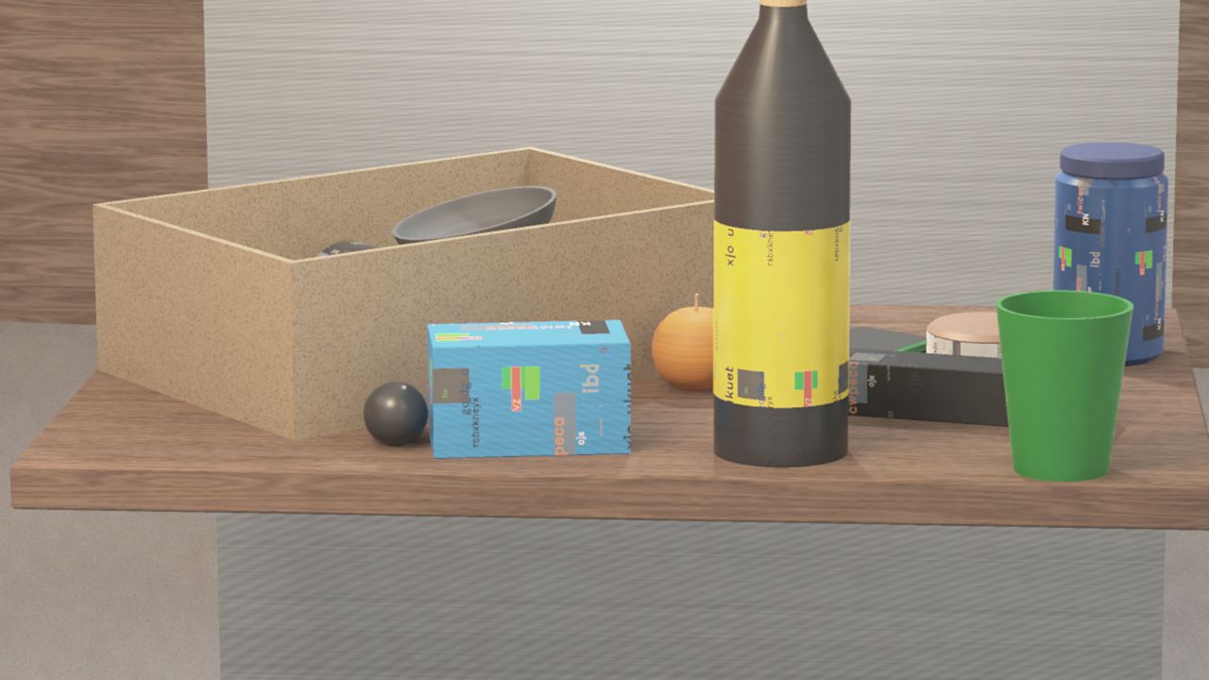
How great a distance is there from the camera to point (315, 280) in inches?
108.08

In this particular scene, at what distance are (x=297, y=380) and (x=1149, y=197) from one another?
0.628m

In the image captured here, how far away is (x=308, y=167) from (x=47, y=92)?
107.47 inches

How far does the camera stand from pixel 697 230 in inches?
115.41

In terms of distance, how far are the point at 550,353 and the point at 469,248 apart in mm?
148

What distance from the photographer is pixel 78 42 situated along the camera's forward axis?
6093mm

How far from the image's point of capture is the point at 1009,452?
107.05 inches

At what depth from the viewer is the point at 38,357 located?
19.600ft

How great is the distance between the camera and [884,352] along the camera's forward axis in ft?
9.318

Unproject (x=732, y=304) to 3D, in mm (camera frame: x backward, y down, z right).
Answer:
(-2674, -23, 82)

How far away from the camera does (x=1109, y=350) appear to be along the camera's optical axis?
2.625 meters

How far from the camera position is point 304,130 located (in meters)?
3.452

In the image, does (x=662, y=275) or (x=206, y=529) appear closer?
(x=662, y=275)

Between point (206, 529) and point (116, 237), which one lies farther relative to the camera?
point (206, 529)

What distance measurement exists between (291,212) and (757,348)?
0.495 m

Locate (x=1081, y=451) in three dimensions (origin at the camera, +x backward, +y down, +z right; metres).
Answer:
(-2.640, 0.071, 0.303)

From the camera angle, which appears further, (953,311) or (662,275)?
(953,311)
